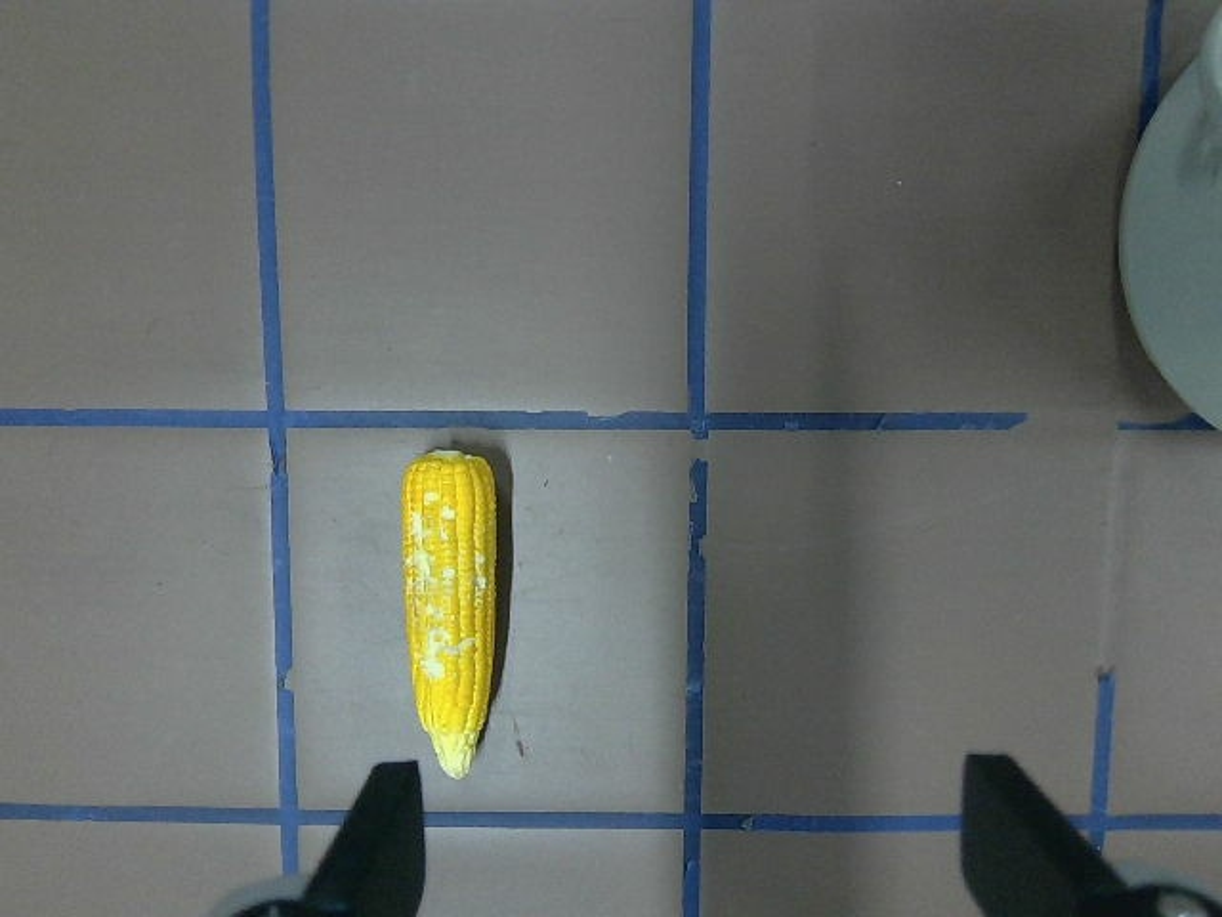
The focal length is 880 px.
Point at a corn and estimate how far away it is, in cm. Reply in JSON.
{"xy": [447, 486], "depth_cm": 46.5}
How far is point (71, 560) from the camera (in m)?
0.506
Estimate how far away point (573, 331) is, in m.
0.490
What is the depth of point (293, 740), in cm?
51.9
